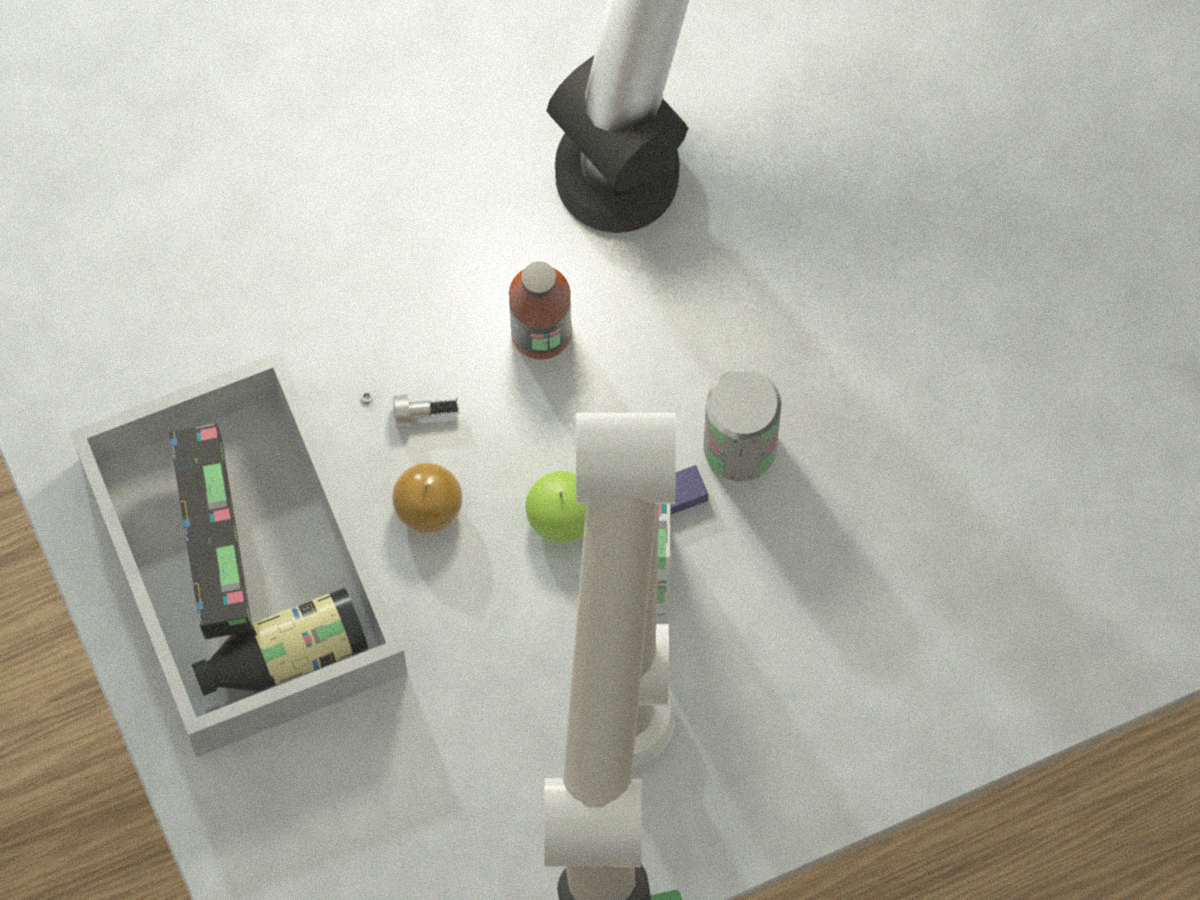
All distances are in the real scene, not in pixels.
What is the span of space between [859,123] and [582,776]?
927mm

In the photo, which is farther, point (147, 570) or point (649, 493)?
point (147, 570)

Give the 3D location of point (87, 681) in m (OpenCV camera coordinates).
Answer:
(-0.553, 0.250, 4.675)

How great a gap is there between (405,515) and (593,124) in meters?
0.384

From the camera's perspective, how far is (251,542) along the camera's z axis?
12.702 feet

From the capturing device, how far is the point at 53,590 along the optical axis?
470.9cm

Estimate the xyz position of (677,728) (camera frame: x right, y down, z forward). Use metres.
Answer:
(0.068, 0.245, 3.817)

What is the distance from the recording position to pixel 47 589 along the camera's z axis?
4709 mm

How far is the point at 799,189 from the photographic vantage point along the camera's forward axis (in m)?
3.986

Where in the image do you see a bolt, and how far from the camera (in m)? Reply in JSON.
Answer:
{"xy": [419, 409], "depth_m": 3.892}

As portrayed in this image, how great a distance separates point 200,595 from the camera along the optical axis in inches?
148.26

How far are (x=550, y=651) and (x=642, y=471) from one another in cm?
63.4

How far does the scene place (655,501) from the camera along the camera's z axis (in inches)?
128.06

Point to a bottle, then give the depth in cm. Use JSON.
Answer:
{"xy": [540, 311], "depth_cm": 383.4}

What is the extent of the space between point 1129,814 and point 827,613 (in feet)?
2.909

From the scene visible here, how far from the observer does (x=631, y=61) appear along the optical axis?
371.1cm

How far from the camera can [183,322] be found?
394.4cm

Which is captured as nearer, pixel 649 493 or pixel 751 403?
pixel 649 493

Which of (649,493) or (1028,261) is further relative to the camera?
(1028,261)
